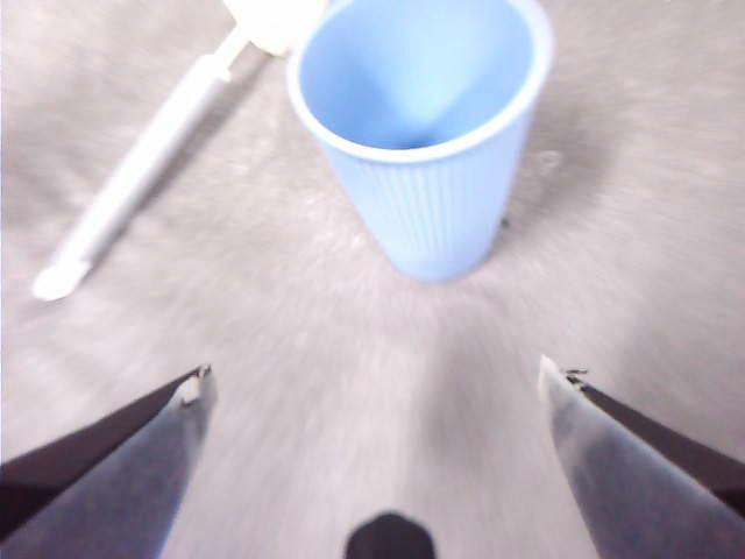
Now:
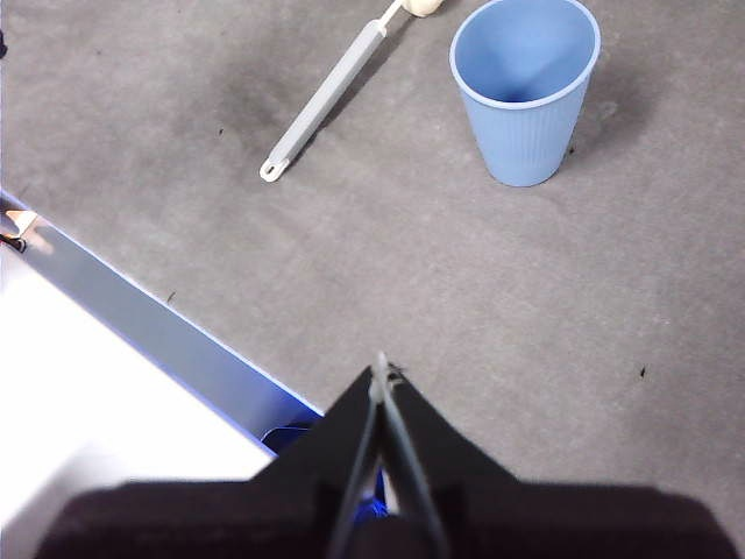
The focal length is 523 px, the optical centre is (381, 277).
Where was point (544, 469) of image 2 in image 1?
out of view
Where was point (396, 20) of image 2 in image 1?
[244, 60]
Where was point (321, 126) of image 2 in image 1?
[139, 209]
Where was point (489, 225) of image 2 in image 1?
[398, 344]
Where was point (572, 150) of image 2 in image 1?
[506, 223]
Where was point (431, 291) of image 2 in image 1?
[314, 469]
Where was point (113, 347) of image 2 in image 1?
out of view
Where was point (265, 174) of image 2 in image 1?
[46, 288]
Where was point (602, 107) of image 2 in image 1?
[539, 160]
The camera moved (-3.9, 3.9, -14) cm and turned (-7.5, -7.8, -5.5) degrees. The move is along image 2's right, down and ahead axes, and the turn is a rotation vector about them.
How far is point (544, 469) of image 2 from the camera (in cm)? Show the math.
Match in image 1: out of view, so can't triangulate
Depth by eye ≈ 31.5 cm
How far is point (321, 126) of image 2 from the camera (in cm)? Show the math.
Match in image 1: (139, 209)
Lens distortion: small
With the camera's turn undone = (139, 209) rotated by (7.5, 7.8, 5.5) degrees = (226, 124)
Disparity in x = 226 − 321 = -95 px
Pixels from centre = 226 − 381 = -155 px
Depth = (focal length × move right − pixels from centre × move ahead) / disparity = (523 × (-3.9) − (-155) × (-14)) / (-95) = (-2039.7 − 2170) / (-95) = -4209.7 / (-95) = 44.3 cm
